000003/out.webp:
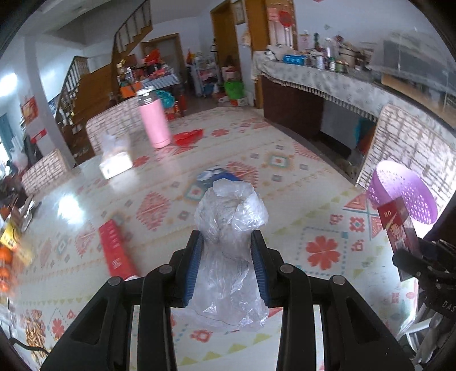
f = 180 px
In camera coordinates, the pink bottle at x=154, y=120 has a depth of 429 millimetres.
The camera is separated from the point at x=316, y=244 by 223 millimetres.
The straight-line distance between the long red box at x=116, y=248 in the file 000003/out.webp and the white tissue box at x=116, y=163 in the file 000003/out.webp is 273 millimetres.
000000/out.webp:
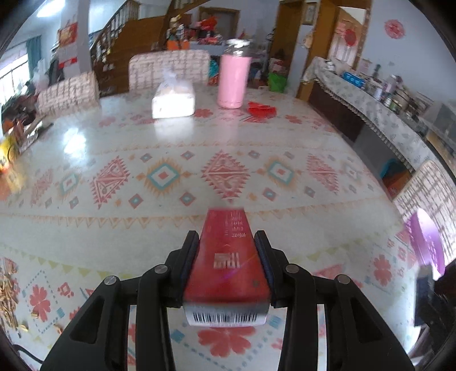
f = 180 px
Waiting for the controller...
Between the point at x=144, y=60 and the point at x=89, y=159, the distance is 702 millimetres.
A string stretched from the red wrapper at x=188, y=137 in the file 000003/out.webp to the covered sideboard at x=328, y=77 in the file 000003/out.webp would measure 995 millimetres.
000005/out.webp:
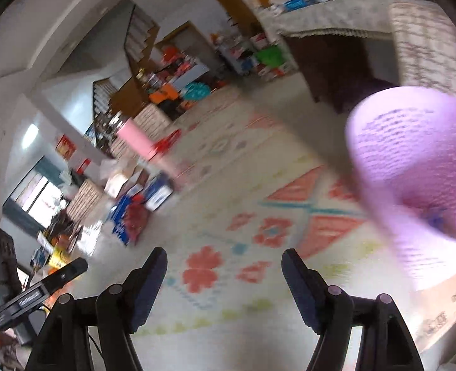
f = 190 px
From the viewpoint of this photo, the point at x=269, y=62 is 2495 millimetres away.
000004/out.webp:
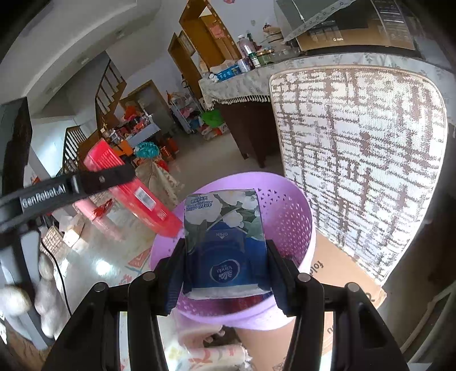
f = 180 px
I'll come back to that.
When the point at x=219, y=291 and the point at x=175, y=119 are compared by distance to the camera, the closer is the point at x=219, y=291.
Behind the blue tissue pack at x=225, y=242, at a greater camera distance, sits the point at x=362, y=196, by 173 millimetres.
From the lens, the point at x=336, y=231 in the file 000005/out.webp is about 134 millimetres away.
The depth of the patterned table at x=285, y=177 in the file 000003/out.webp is 331 millimetres.
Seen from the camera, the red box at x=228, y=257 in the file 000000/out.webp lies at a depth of 91 millimetres.
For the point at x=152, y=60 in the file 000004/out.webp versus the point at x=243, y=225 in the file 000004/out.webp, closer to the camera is the point at x=243, y=225 in the file 000004/out.webp.
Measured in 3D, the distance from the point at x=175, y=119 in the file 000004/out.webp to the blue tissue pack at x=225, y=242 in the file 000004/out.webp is 4687 millimetres.
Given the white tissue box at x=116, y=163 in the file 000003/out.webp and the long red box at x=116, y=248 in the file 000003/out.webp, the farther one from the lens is the white tissue box.
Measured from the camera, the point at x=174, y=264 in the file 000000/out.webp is 81 millimetres away.
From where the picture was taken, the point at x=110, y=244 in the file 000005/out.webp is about 392 millimetres away.
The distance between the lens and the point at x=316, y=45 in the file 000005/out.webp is 972 millimetres.
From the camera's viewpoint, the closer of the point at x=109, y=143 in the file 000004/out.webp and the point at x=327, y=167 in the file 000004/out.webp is the point at x=327, y=167 in the file 000004/out.webp.
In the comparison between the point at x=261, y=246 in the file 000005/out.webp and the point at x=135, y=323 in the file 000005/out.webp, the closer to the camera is the point at x=135, y=323 in the file 000005/out.webp.
